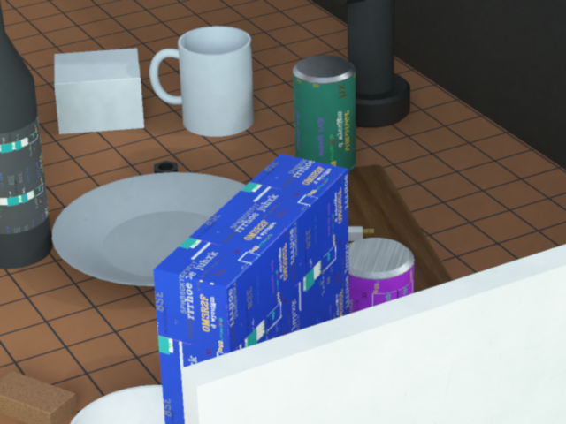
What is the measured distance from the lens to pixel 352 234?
171.0 cm

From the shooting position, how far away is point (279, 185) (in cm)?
124.9

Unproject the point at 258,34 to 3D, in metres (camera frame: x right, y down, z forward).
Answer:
(-0.031, -0.229, 2.178)

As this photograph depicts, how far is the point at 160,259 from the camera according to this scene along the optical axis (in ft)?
5.536

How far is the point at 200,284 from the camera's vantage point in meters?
1.137

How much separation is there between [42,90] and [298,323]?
0.886 metres

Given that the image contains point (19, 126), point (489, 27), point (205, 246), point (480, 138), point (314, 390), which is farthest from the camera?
point (489, 27)

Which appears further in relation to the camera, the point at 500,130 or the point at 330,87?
the point at 500,130

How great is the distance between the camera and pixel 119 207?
176.9 centimetres

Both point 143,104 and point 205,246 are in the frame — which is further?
point 143,104

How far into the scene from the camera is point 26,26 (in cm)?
221.9

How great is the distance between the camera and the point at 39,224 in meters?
1.682

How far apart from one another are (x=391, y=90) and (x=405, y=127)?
4.6 cm

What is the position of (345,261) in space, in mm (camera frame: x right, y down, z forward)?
(48, 38, 1303)

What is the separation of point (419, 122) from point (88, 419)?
0.685 metres

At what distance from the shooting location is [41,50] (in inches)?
84.67

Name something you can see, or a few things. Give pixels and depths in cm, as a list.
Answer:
- box [98,91]: 192.2 cm
- can [325,110]: 178.3 cm

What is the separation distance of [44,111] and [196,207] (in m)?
0.315
